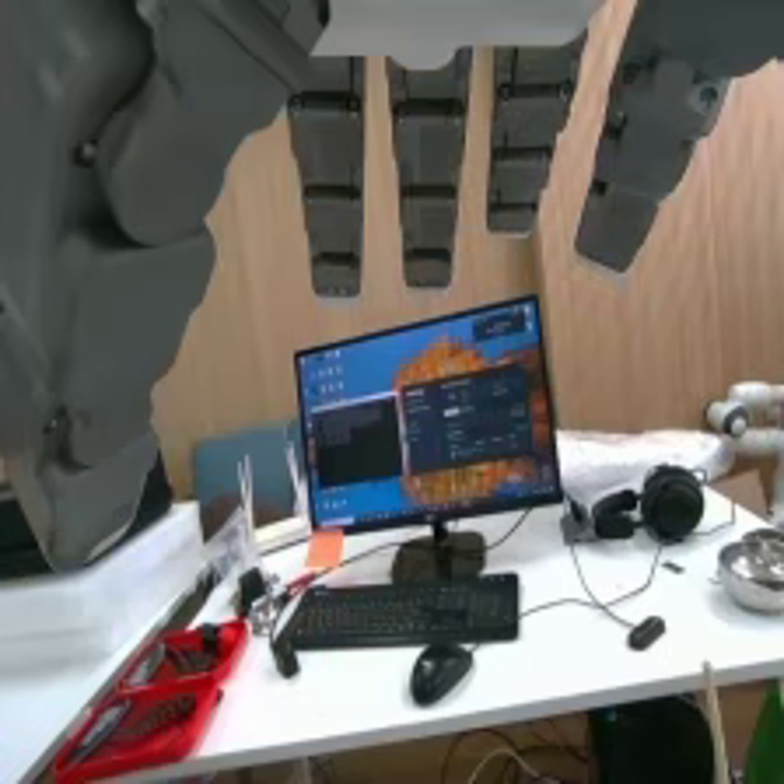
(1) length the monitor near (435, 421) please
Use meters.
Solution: 0.540 m
